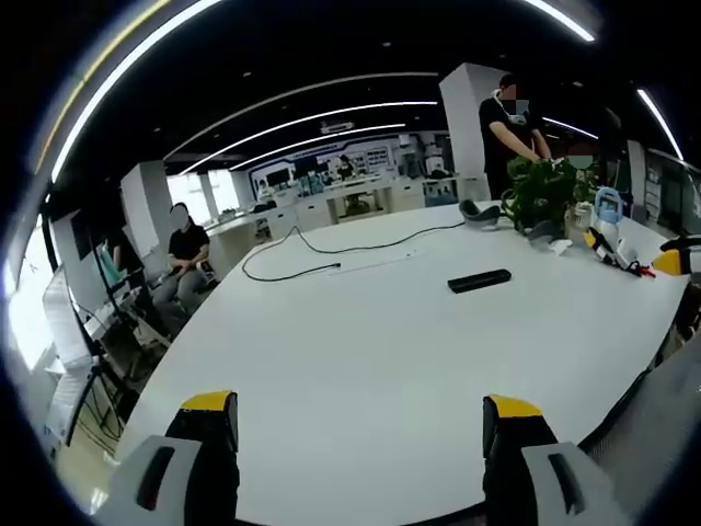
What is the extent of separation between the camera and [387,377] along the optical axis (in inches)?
11.87

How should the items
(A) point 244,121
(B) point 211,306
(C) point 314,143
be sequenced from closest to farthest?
(B) point 211,306 → (A) point 244,121 → (C) point 314,143

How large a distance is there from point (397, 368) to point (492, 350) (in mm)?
146

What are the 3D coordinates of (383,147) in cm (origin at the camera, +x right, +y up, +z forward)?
(51.1, 319.4, 484.6)

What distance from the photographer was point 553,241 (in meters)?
0.501

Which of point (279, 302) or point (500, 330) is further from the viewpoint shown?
point (279, 302)

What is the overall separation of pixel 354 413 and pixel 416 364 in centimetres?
11.3

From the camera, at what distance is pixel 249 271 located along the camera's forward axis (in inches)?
32.56

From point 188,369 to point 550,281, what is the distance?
81.3 cm

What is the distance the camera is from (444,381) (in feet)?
0.891

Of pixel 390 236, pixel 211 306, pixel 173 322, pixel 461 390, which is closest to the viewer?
pixel 461 390

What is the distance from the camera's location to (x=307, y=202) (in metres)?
2.509

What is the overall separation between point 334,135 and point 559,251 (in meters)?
5.595

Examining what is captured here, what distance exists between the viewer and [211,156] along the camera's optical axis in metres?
3.601

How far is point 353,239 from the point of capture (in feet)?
2.927

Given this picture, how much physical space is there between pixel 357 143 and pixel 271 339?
5.637 m

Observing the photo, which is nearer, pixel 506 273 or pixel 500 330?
pixel 500 330

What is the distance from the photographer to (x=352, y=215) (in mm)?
3835

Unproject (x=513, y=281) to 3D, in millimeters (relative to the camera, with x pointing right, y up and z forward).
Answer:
(329, 1, 430)

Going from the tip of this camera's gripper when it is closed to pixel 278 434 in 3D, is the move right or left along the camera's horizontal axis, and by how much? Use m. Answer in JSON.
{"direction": "left", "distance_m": 0.106}

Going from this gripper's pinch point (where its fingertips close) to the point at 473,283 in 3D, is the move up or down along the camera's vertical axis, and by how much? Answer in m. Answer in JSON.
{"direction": "up", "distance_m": 0.047}

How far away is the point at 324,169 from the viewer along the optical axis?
15.405 ft

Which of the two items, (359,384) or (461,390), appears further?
(359,384)

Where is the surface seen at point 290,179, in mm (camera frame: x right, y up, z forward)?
(-1583, 2259, 4593)

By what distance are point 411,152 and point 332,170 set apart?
2.377 meters

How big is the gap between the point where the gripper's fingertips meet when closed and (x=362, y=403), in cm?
18.0

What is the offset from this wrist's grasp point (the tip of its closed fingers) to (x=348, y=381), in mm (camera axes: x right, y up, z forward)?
(-17, -92, 182)
